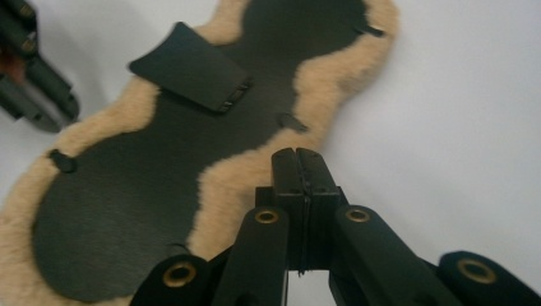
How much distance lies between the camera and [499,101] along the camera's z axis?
191 millimetres

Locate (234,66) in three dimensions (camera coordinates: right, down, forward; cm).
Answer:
(-2.3, -5.5, 17.8)

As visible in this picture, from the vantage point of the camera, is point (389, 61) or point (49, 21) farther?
point (49, 21)

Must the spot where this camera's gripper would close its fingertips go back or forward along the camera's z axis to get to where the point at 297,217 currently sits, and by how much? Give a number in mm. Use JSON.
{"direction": "back", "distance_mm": 35}

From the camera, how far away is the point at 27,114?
0.540 feet

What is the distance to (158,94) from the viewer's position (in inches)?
6.85

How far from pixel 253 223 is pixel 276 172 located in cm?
2.4

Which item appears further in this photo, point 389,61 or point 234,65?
point 389,61

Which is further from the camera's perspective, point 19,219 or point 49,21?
point 49,21

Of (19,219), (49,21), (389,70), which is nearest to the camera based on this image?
(19,219)

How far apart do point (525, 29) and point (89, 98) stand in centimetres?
34.3

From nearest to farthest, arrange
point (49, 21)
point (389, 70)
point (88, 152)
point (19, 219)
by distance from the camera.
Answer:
point (19, 219) → point (88, 152) → point (389, 70) → point (49, 21)

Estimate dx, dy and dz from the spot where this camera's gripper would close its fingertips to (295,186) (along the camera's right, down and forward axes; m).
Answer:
(-0.002, 0.003, -0.033)

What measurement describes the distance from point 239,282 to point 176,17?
0.25 metres

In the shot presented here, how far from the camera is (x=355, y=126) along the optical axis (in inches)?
7.42

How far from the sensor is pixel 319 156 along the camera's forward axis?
0.10 metres

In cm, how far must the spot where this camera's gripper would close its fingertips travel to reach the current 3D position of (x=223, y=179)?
4.0

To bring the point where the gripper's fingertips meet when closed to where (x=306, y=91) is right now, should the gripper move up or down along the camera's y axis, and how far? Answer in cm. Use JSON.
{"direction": "up", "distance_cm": 4.4}

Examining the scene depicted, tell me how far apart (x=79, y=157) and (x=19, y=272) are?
0.06 metres

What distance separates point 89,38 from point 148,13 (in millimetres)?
55

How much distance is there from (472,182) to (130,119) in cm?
21.1

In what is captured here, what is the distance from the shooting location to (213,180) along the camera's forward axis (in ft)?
0.46

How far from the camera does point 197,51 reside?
183 mm

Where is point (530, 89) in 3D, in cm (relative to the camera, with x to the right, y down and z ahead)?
(18.3, -4.4, 19.4)

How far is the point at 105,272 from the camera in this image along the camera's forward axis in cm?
11.4

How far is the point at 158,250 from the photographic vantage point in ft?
0.40

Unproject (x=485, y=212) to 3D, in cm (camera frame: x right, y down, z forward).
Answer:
(12.5, 3.5, 16.0)
